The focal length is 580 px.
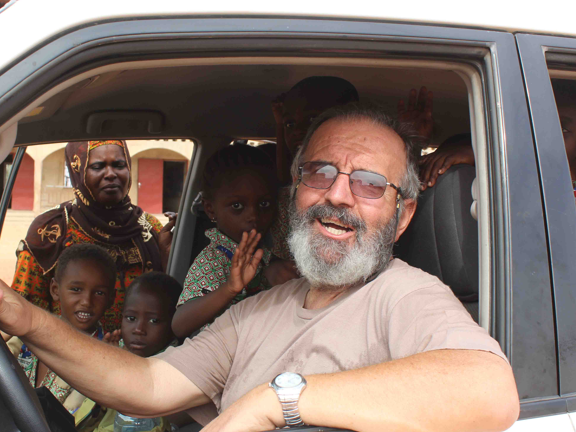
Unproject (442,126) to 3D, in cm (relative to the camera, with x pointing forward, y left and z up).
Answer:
(283, -74, 43)

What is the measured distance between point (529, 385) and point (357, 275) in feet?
1.88

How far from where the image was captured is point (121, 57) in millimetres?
1066

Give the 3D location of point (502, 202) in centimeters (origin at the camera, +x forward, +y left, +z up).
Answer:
(123, -44, 3)

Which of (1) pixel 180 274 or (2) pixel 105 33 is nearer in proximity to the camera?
(2) pixel 105 33

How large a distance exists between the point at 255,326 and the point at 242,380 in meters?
0.20

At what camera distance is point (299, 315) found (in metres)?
1.73

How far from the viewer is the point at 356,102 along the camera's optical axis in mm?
2004

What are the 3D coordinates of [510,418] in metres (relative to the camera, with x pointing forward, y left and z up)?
(1.10, -0.41, -0.38)

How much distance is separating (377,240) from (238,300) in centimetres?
102

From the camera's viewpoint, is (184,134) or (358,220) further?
(184,134)

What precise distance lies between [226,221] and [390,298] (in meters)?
1.28

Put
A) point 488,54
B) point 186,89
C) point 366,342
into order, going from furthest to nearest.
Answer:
point 186,89 → point 366,342 → point 488,54

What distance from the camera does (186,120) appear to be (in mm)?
3135

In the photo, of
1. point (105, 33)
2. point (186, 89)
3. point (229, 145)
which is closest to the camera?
point (105, 33)

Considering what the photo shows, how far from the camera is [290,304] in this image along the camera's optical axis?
1830mm

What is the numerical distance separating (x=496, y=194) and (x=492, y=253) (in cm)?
13

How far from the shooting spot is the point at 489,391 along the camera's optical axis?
1097 mm

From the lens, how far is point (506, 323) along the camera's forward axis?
1201 mm

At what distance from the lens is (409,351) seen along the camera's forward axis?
1.33m

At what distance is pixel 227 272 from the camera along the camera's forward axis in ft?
8.31

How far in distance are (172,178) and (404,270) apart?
91.2 ft

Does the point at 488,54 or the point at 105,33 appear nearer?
the point at 105,33
